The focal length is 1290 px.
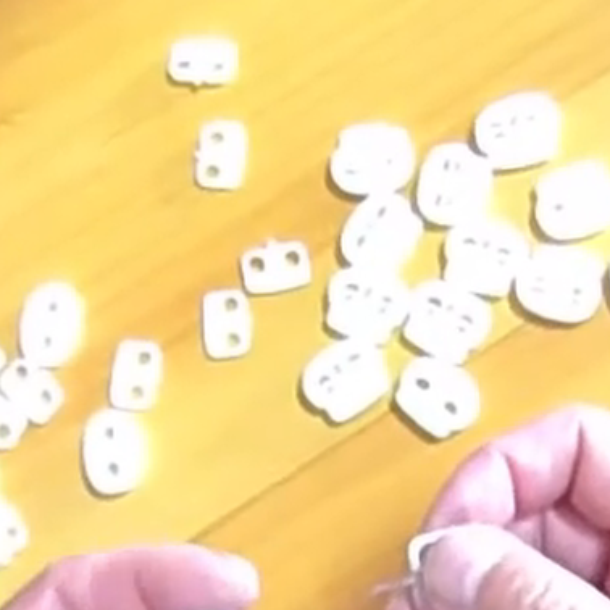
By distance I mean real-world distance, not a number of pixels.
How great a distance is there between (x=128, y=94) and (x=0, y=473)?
0.384 feet

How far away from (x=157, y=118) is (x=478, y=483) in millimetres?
162

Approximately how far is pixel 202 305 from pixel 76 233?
0.045m

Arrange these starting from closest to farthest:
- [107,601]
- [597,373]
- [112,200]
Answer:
1. [107,601]
2. [597,373]
3. [112,200]

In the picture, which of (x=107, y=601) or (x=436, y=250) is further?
(x=436, y=250)

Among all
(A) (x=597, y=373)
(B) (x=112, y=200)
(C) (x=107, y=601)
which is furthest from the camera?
(B) (x=112, y=200)

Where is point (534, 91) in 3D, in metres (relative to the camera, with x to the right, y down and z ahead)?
(0.065, -0.060, 0.362)

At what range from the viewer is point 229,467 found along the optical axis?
36.3 cm

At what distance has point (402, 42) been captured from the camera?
0.375 metres

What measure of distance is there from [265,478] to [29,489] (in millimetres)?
68

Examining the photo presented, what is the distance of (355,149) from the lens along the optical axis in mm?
368

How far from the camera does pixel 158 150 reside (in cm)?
38.7

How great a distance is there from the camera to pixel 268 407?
1.195 feet

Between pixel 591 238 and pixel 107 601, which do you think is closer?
pixel 107 601

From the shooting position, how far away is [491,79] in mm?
366

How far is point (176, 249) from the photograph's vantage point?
1.240 feet

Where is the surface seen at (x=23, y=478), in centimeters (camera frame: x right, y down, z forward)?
(-7.9, 4.9, 37.4)

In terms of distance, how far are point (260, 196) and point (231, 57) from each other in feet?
0.144

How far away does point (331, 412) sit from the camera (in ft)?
1.172

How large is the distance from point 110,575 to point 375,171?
14.3cm

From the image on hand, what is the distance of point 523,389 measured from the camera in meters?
0.350

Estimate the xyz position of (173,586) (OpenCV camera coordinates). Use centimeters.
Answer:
(-2.8, 6.0, 27.5)
